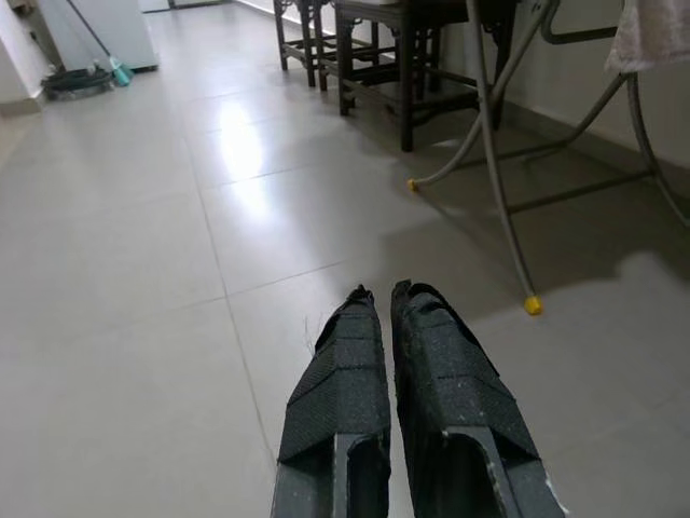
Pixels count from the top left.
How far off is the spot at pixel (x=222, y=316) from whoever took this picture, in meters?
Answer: 0.91 meters
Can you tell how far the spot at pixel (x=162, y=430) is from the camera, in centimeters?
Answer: 71 centimeters
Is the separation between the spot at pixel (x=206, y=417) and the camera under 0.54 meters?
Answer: no
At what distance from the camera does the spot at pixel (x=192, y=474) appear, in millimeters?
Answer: 644 millimeters
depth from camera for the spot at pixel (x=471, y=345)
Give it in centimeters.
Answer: 7 centimeters
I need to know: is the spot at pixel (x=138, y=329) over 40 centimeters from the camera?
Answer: yes
